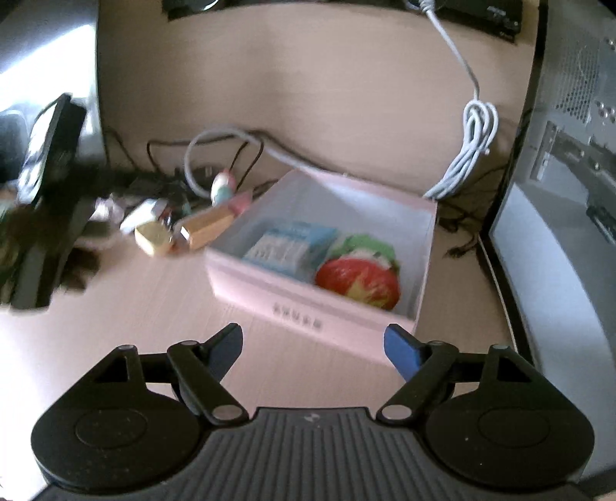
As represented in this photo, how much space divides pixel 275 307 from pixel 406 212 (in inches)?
7.84

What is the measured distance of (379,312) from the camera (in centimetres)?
20.1

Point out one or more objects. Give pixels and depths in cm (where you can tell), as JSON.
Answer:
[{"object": "gold tube", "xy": [208, 227], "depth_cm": 33.8}, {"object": "red plush", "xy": [358, 281], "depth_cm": 22.5}, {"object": "blue packet", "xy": [289, 247], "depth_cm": 27.9}, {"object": "gold cap", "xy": [152, 237], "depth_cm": 33.1}, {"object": "coiled white cable", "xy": [470, 147]}, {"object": "computer case", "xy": [570, 154]}]

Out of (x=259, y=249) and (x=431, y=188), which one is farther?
(x=431, y=188)

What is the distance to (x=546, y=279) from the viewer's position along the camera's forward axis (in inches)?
7.80

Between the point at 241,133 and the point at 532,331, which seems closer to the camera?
the point at 532,331

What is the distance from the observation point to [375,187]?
0.34 meters

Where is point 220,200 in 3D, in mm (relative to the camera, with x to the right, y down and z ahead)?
(-123, -85, 363)

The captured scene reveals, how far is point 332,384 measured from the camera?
22.7cm

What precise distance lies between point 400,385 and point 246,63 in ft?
1.40

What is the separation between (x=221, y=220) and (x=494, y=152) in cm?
38.0

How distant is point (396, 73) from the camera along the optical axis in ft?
0.96

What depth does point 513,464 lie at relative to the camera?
3.4cm

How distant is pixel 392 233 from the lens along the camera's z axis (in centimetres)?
35.3

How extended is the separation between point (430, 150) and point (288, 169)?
0.21m

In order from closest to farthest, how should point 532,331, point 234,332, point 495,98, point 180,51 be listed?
point 234,332 → point 532,331 → point 495,98 → point 180,51

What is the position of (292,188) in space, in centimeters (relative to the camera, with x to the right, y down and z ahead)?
(-2.7, -9.8, 36.5)

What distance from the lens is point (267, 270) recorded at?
9.01 inches
